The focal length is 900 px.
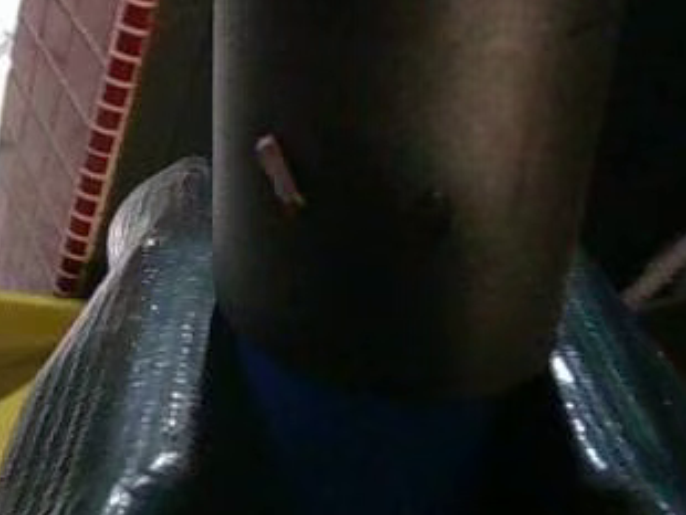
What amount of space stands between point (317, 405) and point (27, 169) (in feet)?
2.15

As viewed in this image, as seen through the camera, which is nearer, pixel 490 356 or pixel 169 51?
pixel 490 356

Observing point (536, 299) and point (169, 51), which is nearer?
point (536, 299)

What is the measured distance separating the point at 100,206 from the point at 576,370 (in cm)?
53.6

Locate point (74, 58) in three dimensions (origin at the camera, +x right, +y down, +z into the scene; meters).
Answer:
(-0.170, -0.125, 0.544)

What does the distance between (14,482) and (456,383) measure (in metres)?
0.03

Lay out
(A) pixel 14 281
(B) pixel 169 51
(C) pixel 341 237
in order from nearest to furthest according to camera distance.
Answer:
(C) pixel 341 237, (B) pixel 169 51, (A) pixel 14 281

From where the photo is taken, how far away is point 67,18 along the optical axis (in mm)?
539

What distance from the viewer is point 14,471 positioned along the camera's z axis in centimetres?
5.9

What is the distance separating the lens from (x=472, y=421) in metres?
0.06

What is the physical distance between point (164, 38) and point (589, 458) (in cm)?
45.0

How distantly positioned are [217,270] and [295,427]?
0.01 metres

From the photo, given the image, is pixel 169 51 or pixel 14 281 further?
pixel 14 281

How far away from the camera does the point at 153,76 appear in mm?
495

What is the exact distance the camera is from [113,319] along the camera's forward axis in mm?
64

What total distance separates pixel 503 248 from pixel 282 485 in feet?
0.08

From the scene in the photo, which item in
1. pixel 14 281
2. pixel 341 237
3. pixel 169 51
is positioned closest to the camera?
pixel 341 237

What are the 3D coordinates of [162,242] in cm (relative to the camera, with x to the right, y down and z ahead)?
(-1.4, -0.1, 6.9)

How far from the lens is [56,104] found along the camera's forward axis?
58.8 centimetres

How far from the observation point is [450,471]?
0.210 ft

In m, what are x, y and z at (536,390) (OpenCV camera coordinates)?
(0.013, 0.009, 0.064)

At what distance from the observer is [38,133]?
62.7cm

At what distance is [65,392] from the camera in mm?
61
